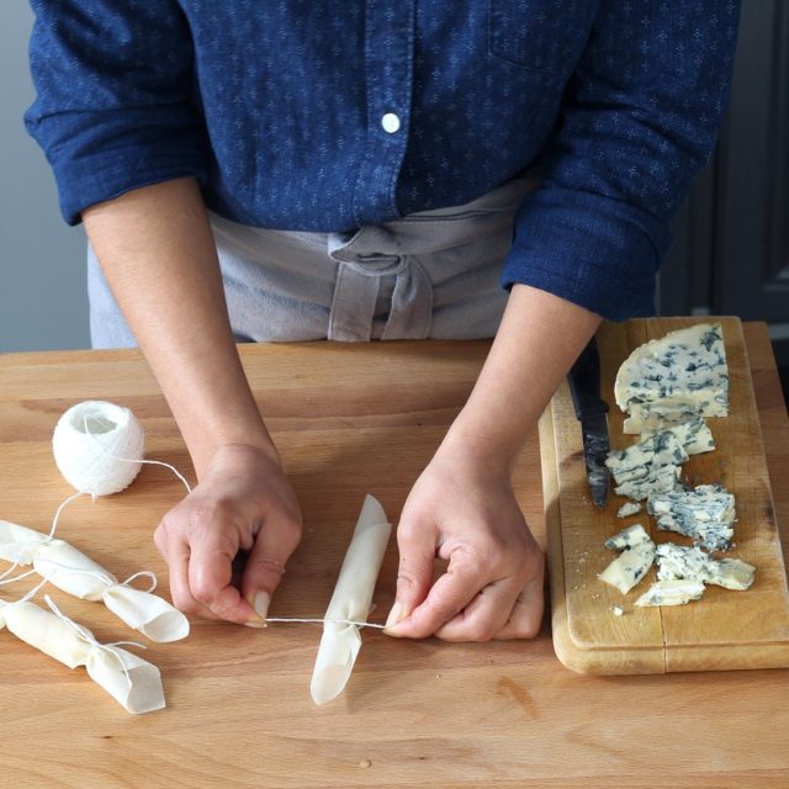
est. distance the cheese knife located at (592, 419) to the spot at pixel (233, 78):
0.35 m
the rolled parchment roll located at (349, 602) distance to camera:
1.18 m
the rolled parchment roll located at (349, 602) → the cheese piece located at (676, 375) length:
0.31 m
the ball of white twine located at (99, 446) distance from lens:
1.27 m
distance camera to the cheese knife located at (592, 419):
1.30 m
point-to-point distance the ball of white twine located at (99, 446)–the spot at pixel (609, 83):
0.44 m
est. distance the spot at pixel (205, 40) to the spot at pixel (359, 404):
0.30 m
